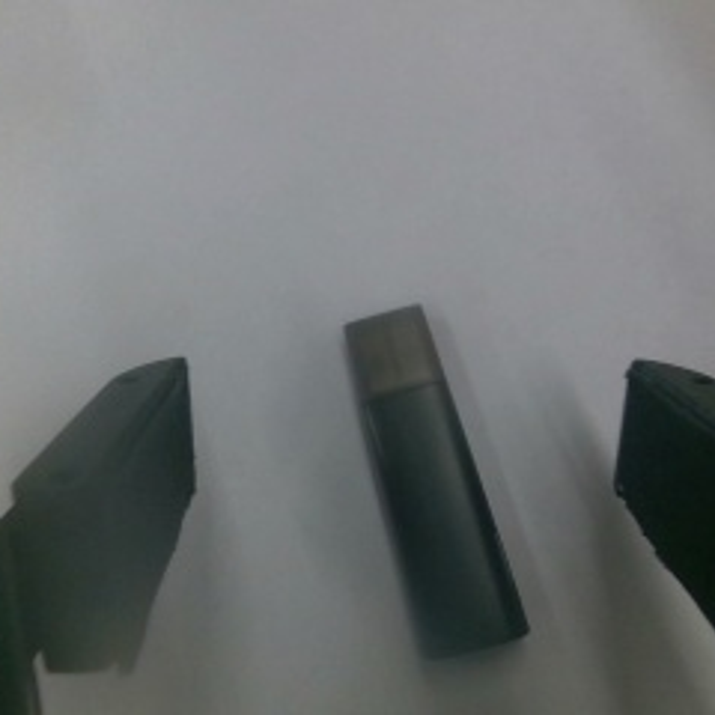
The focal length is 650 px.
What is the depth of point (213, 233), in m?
0.14
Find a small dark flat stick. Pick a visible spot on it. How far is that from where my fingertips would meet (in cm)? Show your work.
Where the fingertips would meet: at (398, 394), depth ≈ 11.2 cm
Small dark flat stick: at (433, 481), depth ≈ 11.6 cm
Forward = object depth - fingertip depth = 11.6 - 11.2 = 0.4 cm
Right of the fingertips ≈ 0.7 cm
Down from the fingertips ≈ 1.6 cm
Straight-line distance = √(forward² + right² + down²) = √(0.4² + 0.7² + 1.6²) = 1.8 cm
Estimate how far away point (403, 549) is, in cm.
11.6
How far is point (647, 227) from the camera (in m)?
0.13
